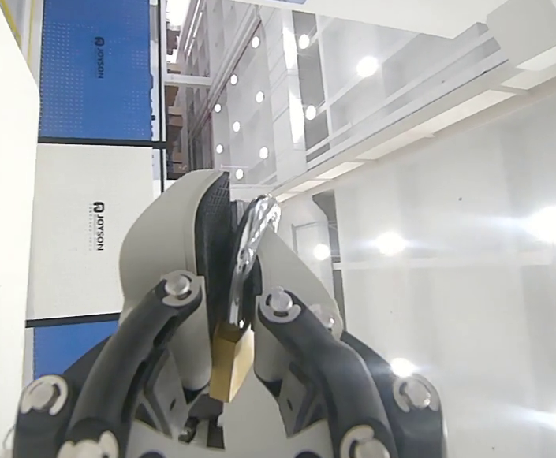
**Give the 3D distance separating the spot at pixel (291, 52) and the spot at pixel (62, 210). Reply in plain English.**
About 5.3 m apart.

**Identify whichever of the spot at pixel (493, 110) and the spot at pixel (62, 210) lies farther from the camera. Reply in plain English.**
The spot at pixel (493, 110) sits farther back.

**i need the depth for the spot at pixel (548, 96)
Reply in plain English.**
Roughly 4.5 m from the viewpoint.

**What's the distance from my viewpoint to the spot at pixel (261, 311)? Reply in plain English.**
About 0.1 m from the camera.

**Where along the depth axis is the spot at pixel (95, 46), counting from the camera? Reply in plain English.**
It's roughly 3.0 m from the lens.

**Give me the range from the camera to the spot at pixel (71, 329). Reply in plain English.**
Somewhere near 2.8 m.

